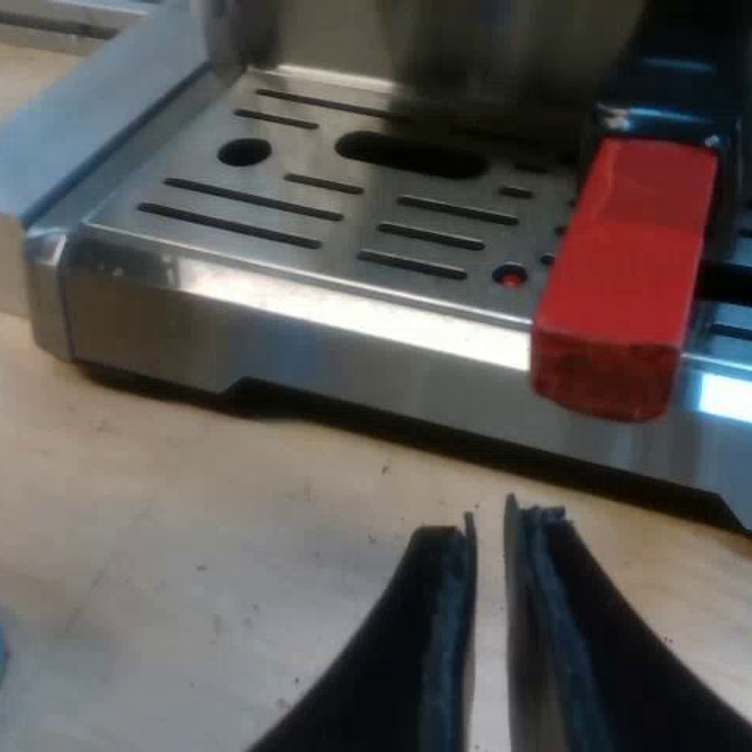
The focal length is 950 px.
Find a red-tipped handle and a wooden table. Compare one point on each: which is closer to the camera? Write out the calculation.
Red-tipped handle: pixel (627, 274), depth ≈ 14.0 cm
Wooden table: pixel (202, 517), depth ≈ 29.8 cm
Depths: 14.0 < 29.8
Answer: red-tipped handle
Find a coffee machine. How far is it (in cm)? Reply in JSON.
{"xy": [436, 368], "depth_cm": 27.8}
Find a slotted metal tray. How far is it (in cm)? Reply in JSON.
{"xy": [326, 220], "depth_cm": 31.4}
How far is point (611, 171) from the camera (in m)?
0.158
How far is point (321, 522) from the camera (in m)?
0.296
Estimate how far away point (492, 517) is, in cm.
29.6
